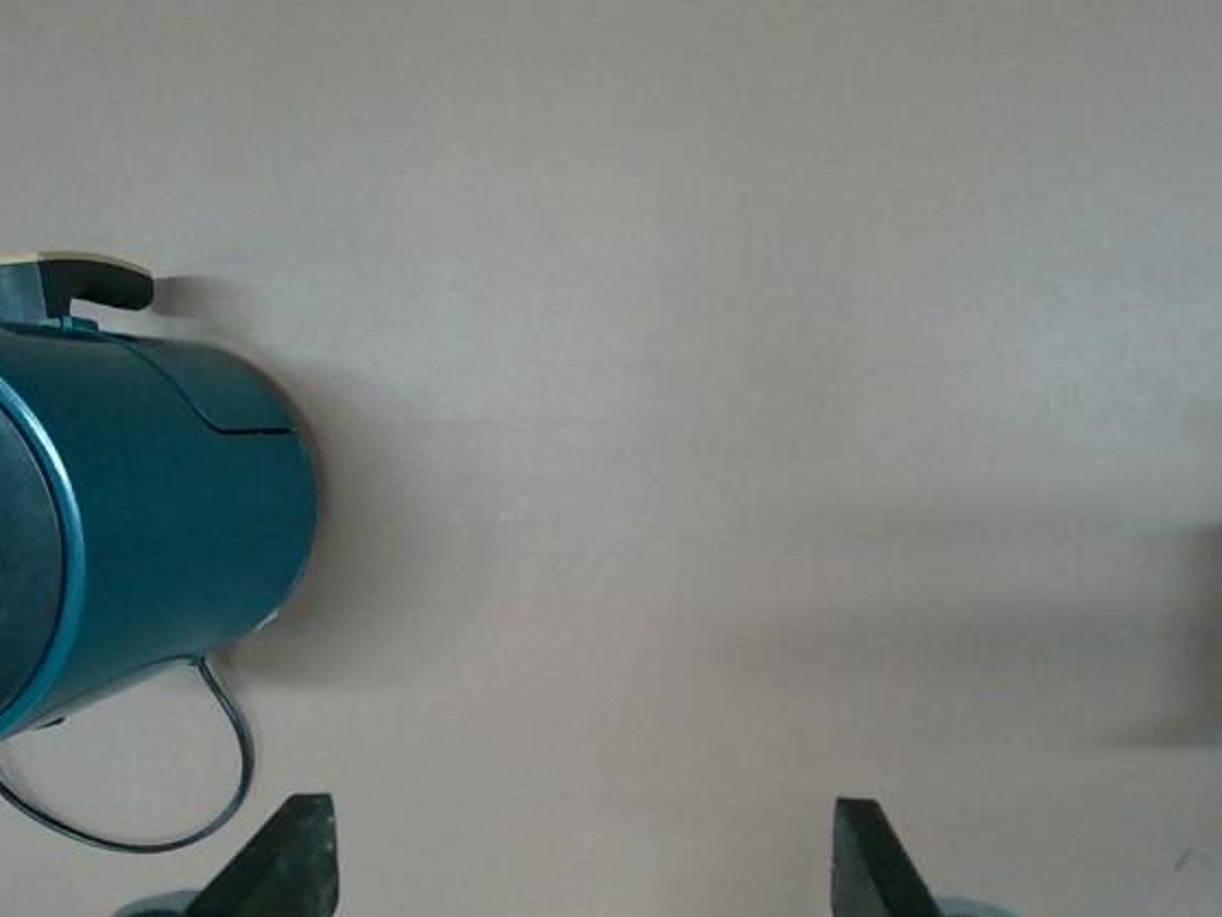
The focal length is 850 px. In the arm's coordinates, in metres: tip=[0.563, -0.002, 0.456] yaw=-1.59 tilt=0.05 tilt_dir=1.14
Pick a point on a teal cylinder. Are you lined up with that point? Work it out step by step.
Teal cylinder: at (97, 549)
Where the gripper would land: (654, 575)
Error right in the picture ≈ -0.249 m
Error up in the picture ≈ 0.045 m
Picture right, in the arm's axes = (cos(yaw), sin(yaw)) = (cos(-1.59), sin(-1.59)) = (-0.019, -1.000)
Picture up, in the arm's axes = (-sin(yaw), cos(yaw)) = (1.000, -0.019)
Move = error right · picture right + error up · picture up = -0.249 · (-0.019, -1.000) + 0.045 · (1.000, -0.019) = (0.050, 0.248) m
New position = tip + move = (0.563, -0.002) + (0.050, 0.248) = (0.613, 0.246) m
Length of the move = √(0.050² + 0.248²) = 0.253 m
Lined up (within 0.02 m)? 0.253 ≥ 0.02, so no
